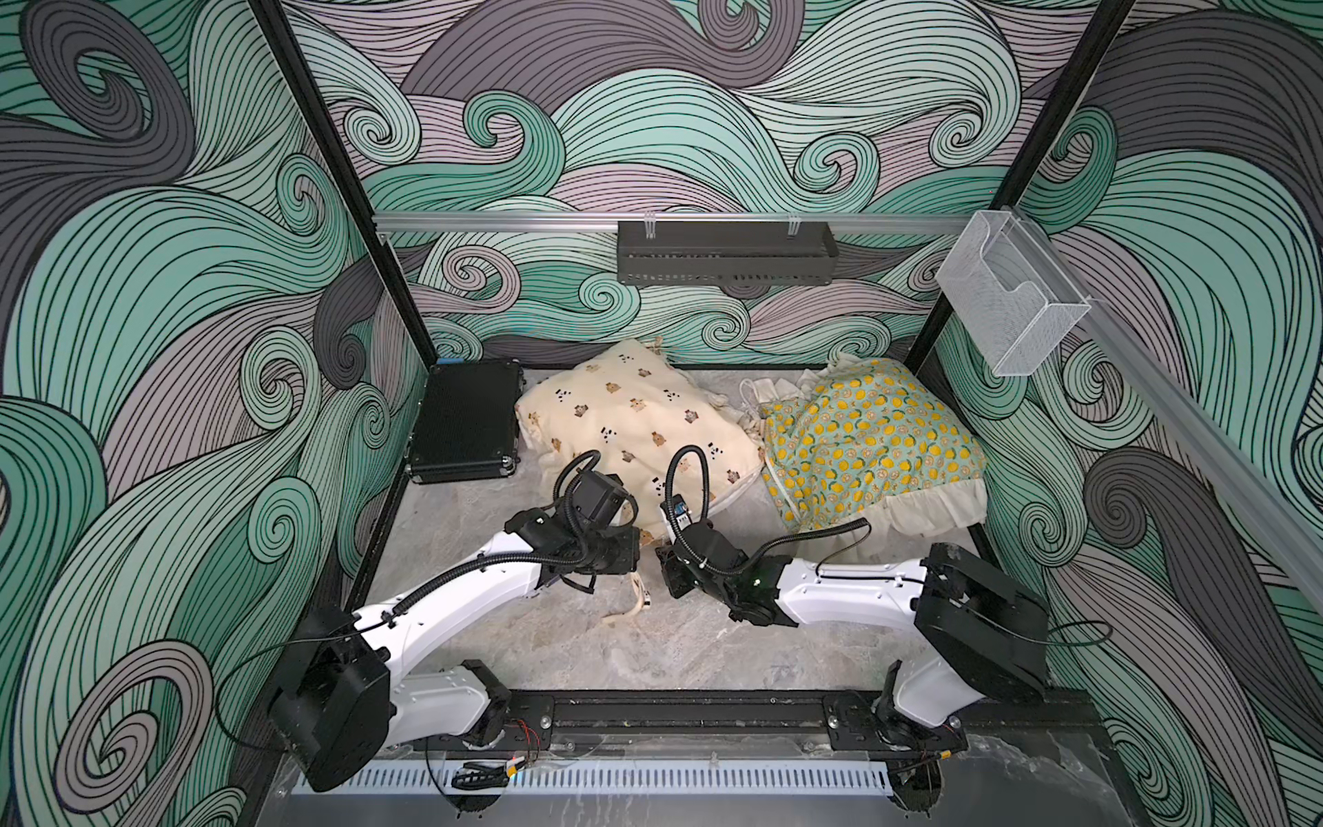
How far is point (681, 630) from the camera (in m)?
0.841
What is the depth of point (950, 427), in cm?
99.6
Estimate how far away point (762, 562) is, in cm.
66.1
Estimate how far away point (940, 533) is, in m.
0.959
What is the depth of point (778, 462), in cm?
104.9
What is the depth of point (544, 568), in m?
0.563
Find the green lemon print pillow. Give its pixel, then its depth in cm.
(849, 442), 102.2 cm
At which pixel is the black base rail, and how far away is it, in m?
(796, 726), 0.757 m
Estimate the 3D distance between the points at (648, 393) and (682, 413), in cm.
8.2
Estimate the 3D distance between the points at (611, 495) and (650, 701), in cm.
37.0
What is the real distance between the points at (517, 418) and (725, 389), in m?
0.484
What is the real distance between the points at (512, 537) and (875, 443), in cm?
73.3
